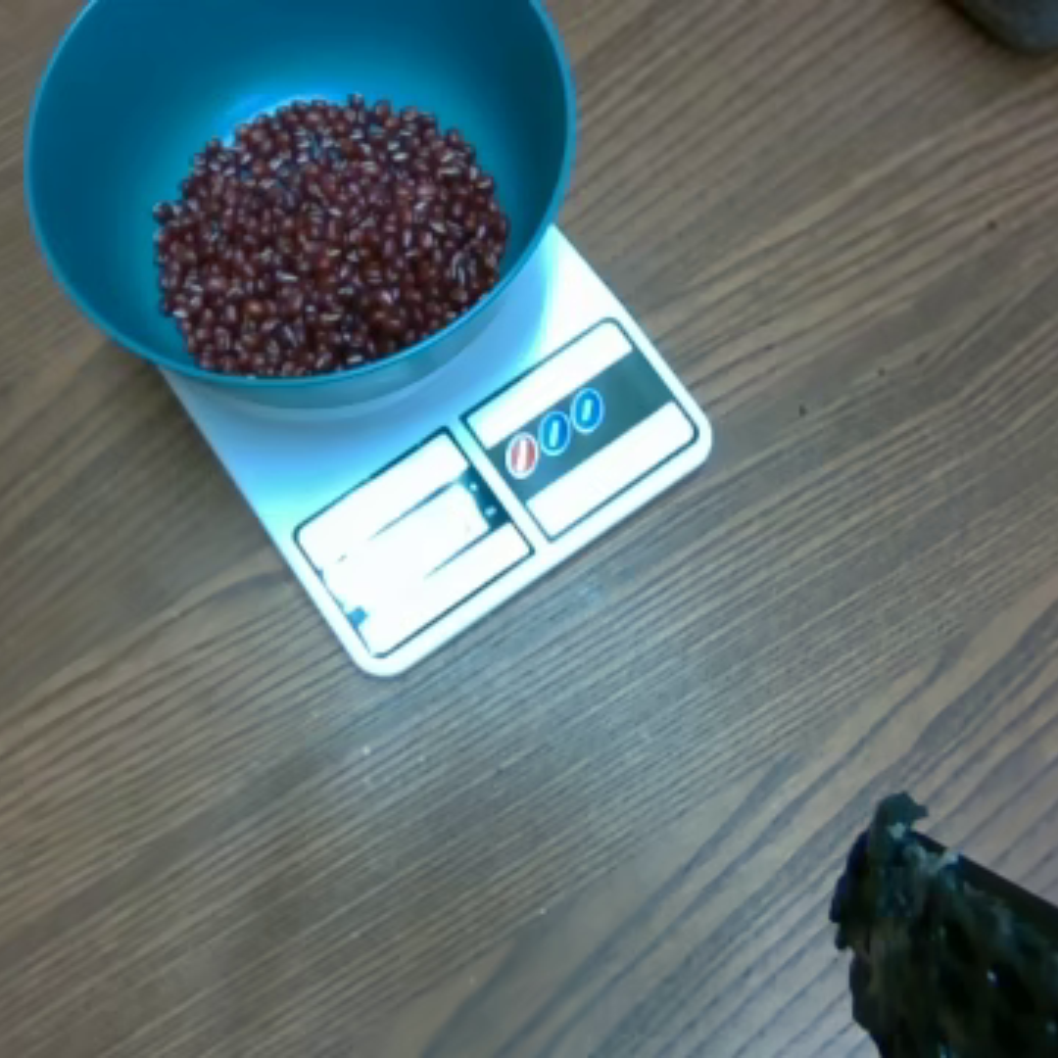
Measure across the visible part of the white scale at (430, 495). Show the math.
Actual span ≈ 15.4 cm
Edge pixels: (268, 534), (618, 301)
Apparent span = √((618 - 268)² + (534 - 301)²) = 420 px
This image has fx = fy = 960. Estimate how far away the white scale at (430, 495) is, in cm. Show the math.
Depth = focal length × actual span / apparent span = 960 × 15.4 / 420 = 35.2 cm
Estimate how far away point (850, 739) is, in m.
0.33
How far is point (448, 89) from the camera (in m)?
0.34
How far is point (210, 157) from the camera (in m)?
0.36
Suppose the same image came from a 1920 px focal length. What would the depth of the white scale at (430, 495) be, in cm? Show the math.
Depth = focal length × actual span / apparent span = 1920 × 15.4 / 420 = 70.4 cm
